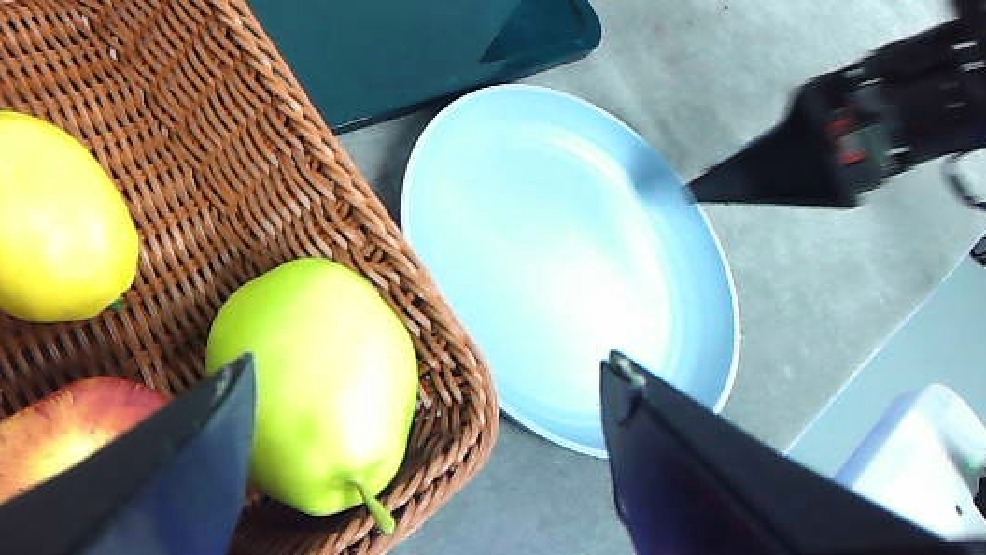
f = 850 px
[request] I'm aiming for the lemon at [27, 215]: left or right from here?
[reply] left
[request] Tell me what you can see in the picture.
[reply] I can see a brown woven basket holding yellow, green and reddish fruit, a round pale plate and a dark teal tray on a grey surface, with black gripper parts around them.
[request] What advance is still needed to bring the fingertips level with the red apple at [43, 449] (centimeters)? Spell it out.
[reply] eight centimetres
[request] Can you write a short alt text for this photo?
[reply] Fruit in a woven basket sits beside a light blue plate, with dark gripper jaws in the foreground.
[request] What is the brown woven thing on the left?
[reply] It is a wicker-style basket.
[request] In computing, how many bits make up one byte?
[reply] Eight bits
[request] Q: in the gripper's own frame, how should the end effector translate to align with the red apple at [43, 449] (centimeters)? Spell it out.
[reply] left ten centimetres, then down seven centimetres
